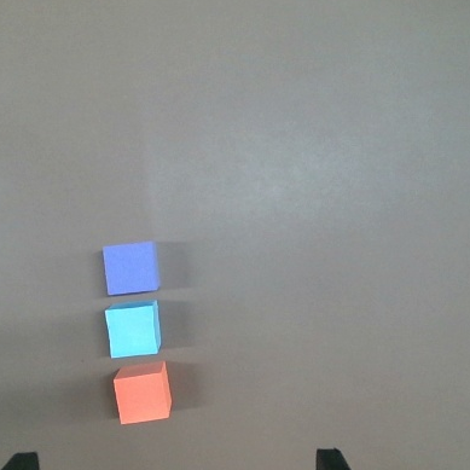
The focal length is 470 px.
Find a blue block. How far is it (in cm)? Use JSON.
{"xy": [132, 321], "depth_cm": 59.7}
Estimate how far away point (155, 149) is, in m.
0.615
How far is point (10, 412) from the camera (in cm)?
65.7
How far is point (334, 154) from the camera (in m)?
0.618
